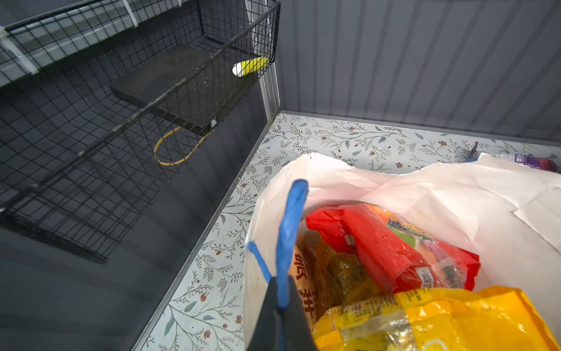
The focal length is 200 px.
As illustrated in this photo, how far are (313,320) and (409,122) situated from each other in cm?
64.7

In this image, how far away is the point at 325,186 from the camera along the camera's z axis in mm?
208

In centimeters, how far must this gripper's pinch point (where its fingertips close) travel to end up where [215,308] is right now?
34.5

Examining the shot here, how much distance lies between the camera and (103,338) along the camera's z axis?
0.320m

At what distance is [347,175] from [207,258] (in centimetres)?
35.7

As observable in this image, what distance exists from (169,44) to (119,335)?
1.548 ft

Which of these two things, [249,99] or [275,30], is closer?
[275,30]

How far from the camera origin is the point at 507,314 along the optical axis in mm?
130

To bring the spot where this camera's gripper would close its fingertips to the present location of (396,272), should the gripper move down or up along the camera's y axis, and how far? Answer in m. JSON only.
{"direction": "down", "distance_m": 0.026}

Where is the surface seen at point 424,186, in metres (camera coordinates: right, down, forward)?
(0.155, 0.011, 0.211)

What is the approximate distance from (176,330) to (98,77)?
38.9 centimetres

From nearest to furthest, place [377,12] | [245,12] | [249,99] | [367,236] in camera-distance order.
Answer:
[367,236]
[377,12]
[245,12]
[249,99]

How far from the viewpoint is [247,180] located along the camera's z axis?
21.08 inches

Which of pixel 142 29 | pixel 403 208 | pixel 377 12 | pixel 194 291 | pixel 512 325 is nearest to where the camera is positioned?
pixel 512 325

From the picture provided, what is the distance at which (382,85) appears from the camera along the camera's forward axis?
0.569 metres

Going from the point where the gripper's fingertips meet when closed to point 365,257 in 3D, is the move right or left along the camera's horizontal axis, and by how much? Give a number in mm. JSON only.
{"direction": "right", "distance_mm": 85}

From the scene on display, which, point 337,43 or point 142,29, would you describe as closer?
point 142,29

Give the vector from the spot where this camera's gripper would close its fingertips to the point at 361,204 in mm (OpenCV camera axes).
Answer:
(92, -20, 127)

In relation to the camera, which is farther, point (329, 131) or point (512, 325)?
point (329, 131)

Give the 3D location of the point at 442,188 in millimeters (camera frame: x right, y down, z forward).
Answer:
(170, 12, 206)

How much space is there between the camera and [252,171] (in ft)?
1.813

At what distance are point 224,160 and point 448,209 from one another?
47.6 centimetres

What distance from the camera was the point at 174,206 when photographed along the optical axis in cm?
41.1

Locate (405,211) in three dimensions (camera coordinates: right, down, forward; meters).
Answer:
(0.144, 0.038, 0.226)

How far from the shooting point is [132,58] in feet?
0.891

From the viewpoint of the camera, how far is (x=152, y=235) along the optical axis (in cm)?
37.2

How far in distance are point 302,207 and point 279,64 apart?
0.668m
